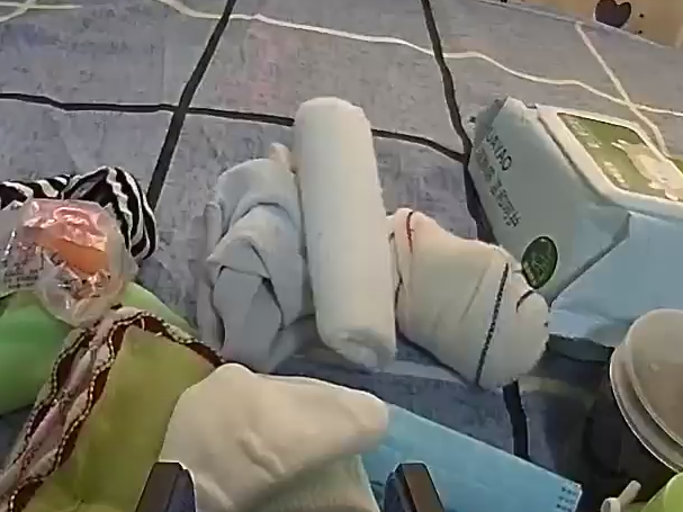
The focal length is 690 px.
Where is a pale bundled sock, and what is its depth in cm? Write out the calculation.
Position in the image: (465, 302)
Edges: (392, 251), (541, 353)
Span in the image = sqrt((541 - 392)^2 + (353 - 251)^2) = 181 px
Physical span: about 6.9 cm
Distance from the camera = focal length * physical span / span in the image = 690 * 6.9 / 181 = 26.3 cm
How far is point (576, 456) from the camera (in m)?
0.25
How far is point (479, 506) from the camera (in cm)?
19.9
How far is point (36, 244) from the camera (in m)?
0.21
